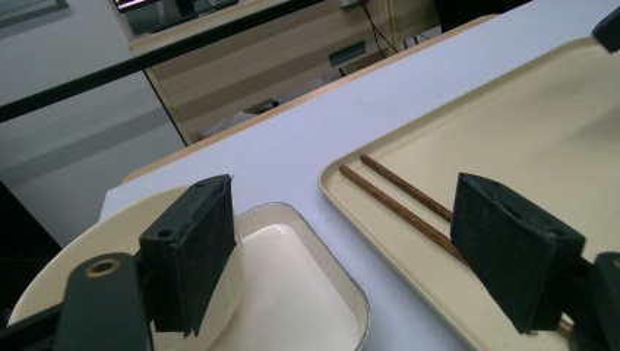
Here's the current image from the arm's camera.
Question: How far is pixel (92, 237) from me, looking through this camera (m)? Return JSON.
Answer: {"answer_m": 0.209}

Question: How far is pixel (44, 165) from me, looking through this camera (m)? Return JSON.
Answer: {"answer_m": 1.209}

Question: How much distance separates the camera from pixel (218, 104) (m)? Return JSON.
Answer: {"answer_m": 1.452}

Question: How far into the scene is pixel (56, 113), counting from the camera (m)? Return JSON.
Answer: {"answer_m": 1.163}

